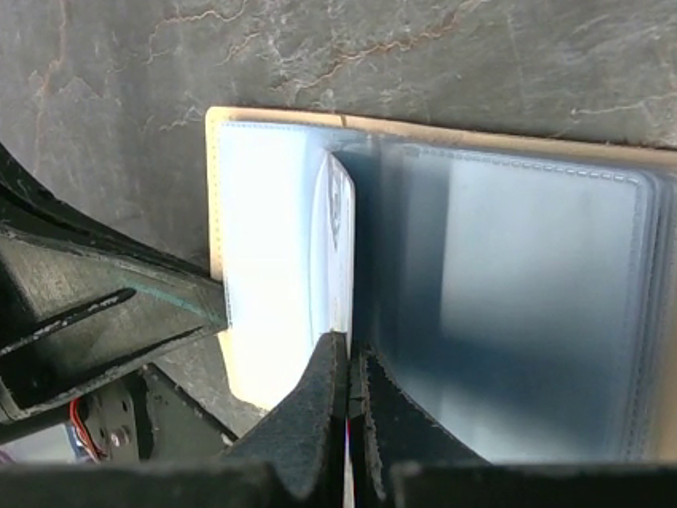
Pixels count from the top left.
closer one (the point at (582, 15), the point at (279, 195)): the point at (582, 15)
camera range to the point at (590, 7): 11.0 centimeters
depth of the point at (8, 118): 40.8 centimeters
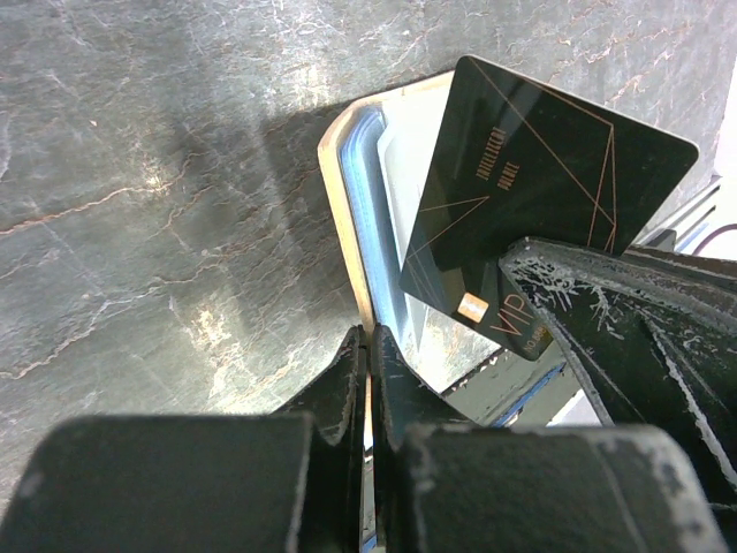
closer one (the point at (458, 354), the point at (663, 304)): the point at (663, 304)
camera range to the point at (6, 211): 11.6 centimeters
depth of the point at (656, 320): 10.7 centimeters
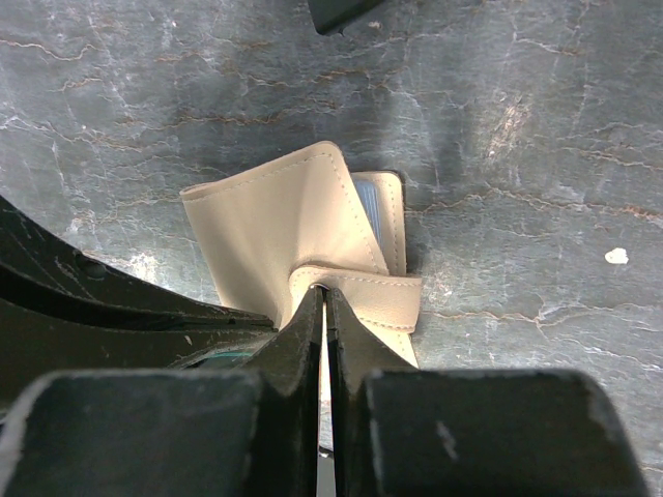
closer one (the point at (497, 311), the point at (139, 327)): the point at (139, 327)
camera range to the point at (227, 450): 3.1 centimeters
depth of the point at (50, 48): 15.5 centimeters
